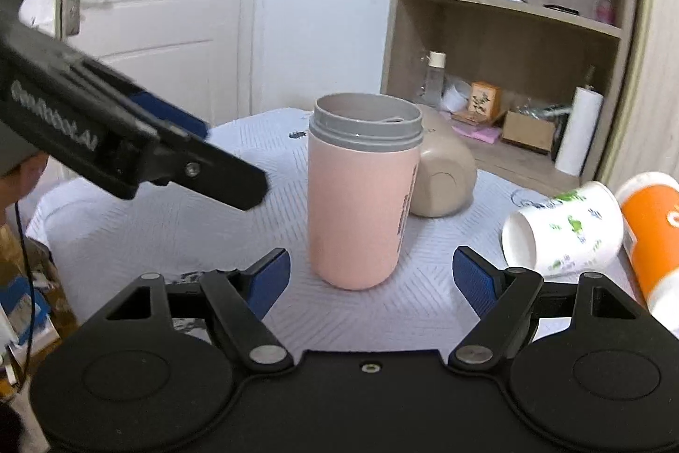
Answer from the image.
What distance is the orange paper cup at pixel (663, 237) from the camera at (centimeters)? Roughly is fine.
20cm.
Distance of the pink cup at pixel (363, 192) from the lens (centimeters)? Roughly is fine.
17cm.
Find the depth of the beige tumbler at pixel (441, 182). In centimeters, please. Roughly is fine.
28cm.
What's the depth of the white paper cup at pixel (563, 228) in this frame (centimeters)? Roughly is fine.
22cm.
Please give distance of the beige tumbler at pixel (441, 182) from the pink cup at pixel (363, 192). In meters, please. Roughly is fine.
0.12m.
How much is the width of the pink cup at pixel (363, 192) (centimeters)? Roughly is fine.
6cm.
